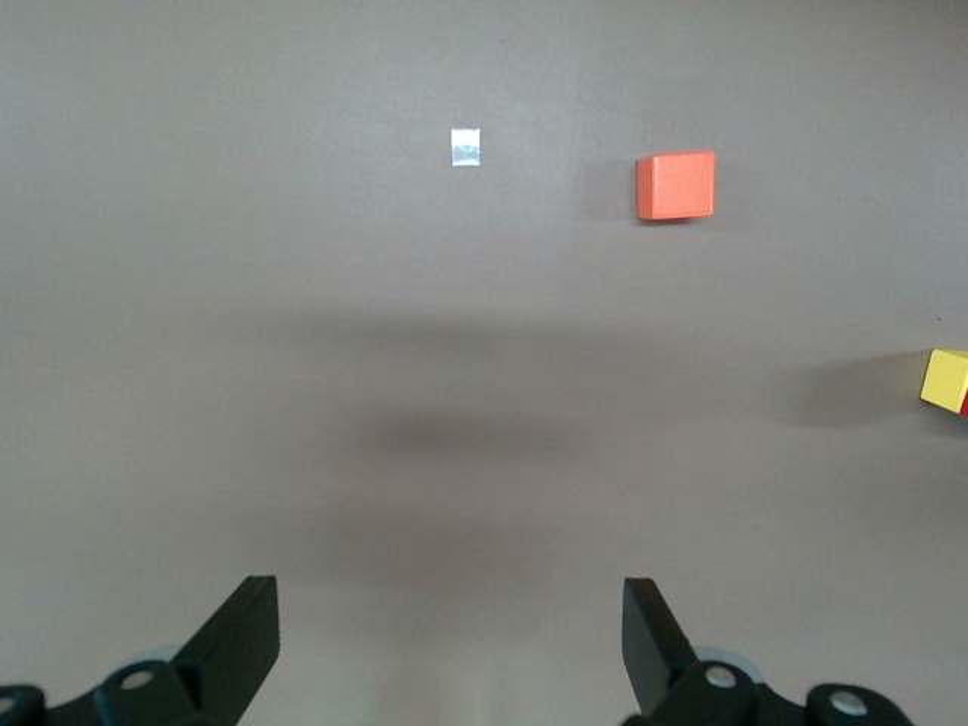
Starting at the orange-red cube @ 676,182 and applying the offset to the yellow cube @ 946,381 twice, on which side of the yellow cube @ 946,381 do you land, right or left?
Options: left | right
right
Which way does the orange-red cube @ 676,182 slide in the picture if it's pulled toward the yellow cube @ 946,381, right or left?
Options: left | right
right
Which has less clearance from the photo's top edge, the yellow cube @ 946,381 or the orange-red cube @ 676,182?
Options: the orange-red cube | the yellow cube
the orange-red cube
